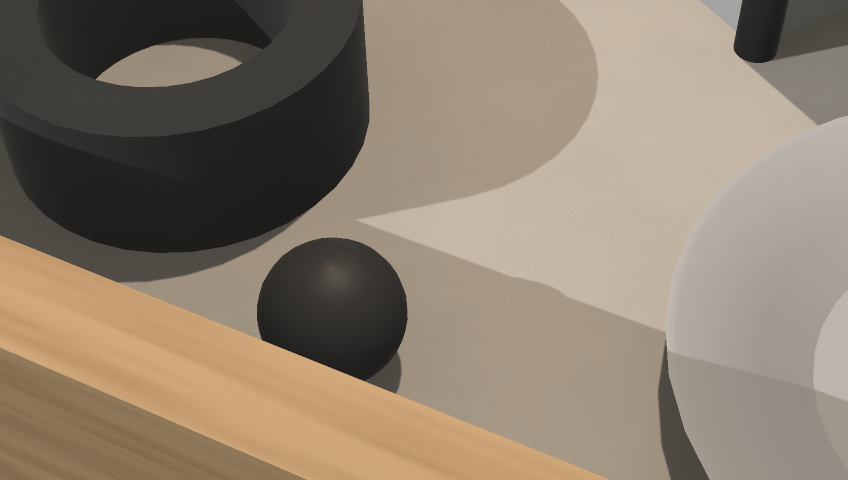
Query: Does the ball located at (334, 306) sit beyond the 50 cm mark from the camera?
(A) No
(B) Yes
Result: (A)
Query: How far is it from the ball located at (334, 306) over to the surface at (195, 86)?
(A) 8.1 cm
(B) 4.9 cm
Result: (A)
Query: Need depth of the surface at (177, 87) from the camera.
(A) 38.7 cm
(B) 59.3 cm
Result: (A)
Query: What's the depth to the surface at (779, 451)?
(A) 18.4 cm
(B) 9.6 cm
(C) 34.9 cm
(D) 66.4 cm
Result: (C)
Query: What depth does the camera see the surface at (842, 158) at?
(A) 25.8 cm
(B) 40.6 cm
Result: (B)
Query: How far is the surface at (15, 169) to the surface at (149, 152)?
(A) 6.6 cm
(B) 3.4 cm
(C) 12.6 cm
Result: (A)
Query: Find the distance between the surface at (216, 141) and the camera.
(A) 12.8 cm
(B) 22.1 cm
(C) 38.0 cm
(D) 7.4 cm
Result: (C)
